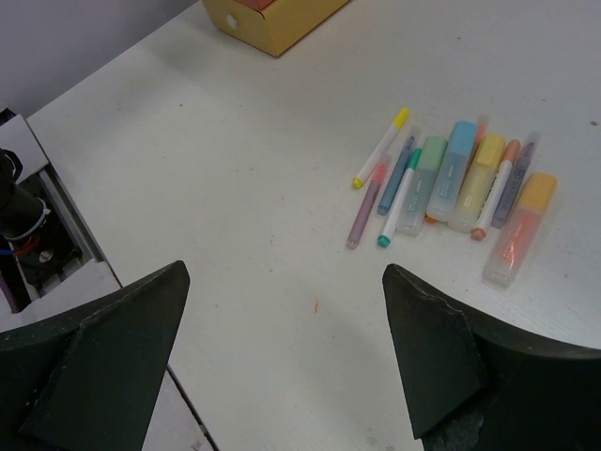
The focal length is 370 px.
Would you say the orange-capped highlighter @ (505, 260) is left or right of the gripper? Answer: right
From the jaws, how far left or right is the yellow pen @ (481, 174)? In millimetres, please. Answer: right by 184
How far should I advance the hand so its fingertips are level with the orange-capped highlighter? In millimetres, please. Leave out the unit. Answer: 100
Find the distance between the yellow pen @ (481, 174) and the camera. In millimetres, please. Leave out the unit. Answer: 362
